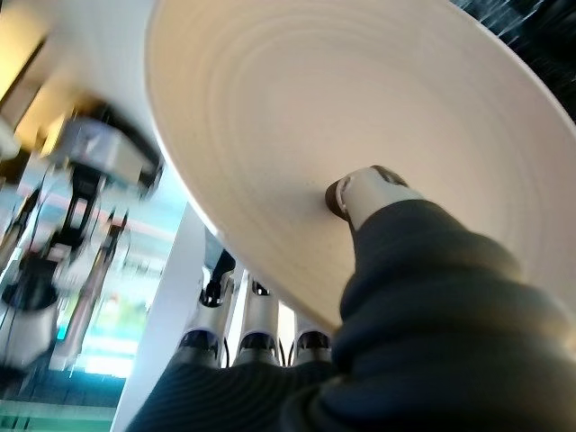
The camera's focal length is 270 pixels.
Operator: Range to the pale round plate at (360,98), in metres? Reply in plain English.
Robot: The camera sees the pale round plate at (360,98) at a depth of 0.148 m.
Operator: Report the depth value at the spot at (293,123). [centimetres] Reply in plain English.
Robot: From the viewpoint of this photo, the spot at (293,123) is 13.3 cm away.
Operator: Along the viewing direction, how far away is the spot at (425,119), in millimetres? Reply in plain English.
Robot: Measured from the camera, the spot at (425,119) is 151 mm away.
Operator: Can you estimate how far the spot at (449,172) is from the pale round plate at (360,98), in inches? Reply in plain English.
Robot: Going straight from the pale round plate at (360,98) to the spot at (449,172) covers 2.4 in.
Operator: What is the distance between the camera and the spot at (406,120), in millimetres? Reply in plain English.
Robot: The spot at (406,120) lies at roughly 150 mm from the camera.
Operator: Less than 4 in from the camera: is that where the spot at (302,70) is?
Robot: no
